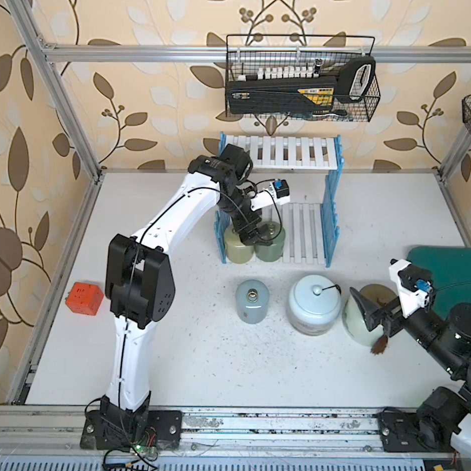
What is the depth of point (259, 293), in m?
0.853
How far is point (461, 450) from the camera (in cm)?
62.9
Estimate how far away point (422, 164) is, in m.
1.242
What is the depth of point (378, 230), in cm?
107.9
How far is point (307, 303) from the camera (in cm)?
82.3
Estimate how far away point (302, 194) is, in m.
1.180
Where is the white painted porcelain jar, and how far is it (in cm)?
(313, 301), 82.2 cm
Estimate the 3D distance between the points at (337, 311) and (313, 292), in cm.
6.7
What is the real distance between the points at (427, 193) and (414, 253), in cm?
29.7
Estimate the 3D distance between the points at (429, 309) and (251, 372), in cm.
42.1
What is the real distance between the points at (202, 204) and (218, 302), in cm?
39.6
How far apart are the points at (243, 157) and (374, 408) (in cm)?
60.5
